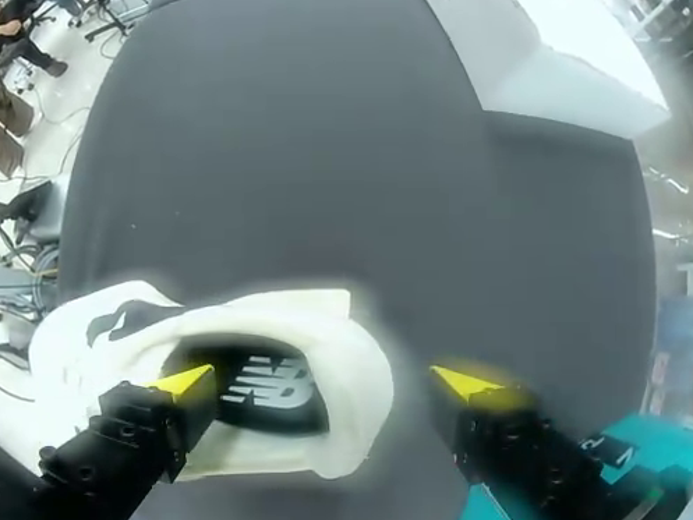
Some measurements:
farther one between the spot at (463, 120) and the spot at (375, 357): the spot at (463, 120)
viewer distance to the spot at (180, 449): 6.5 centimetres
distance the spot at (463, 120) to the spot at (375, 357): 20.8 centimetres
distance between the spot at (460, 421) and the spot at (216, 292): 17.5 centimetres
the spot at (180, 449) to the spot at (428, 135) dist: 24.4 centimetres
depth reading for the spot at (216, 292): 19.4 centimetres
